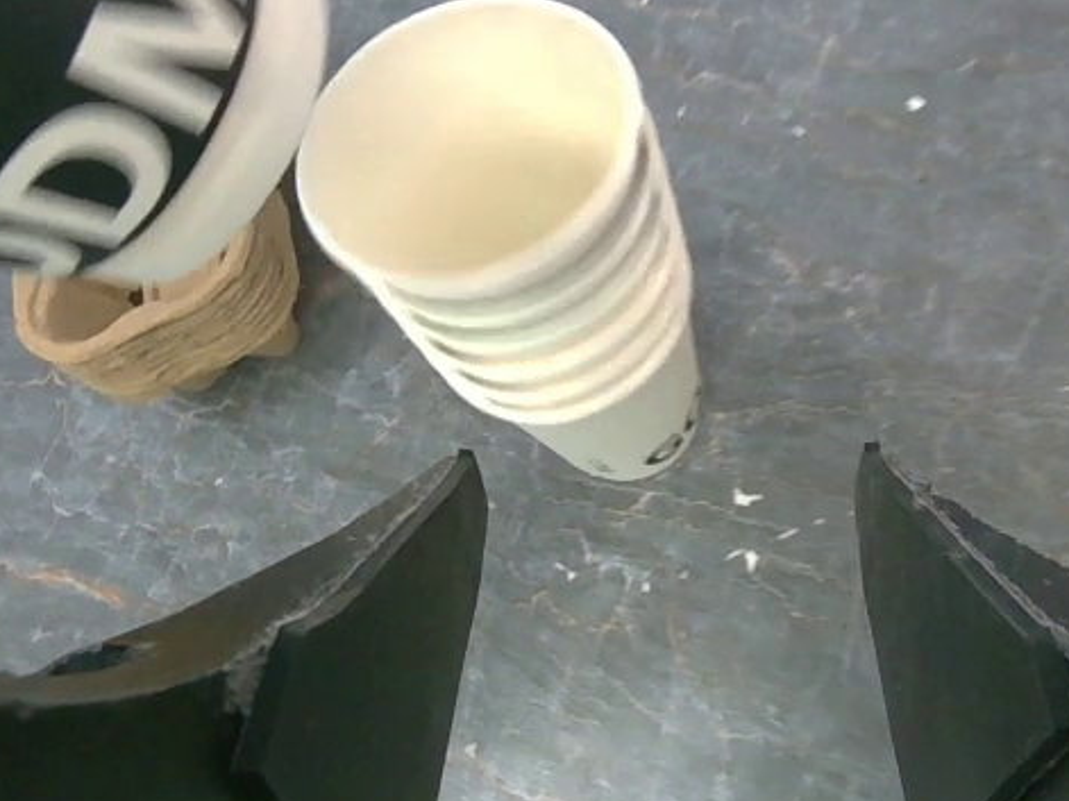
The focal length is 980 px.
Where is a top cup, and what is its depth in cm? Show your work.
Position in the image: (466, 162)
Opposite edges: (352, 271), (597, 26)
Size in pixels = sqrt((597 - 352)^2 + (271 - 26)^2) = 346 px
Actual size: about 8.5 cm
Depth = focal length * actual size / size in pixels = 980 * 8.5 / 346 = 24.1 cm
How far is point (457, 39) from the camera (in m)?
0.254
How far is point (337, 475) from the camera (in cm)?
43.2
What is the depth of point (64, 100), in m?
0.111
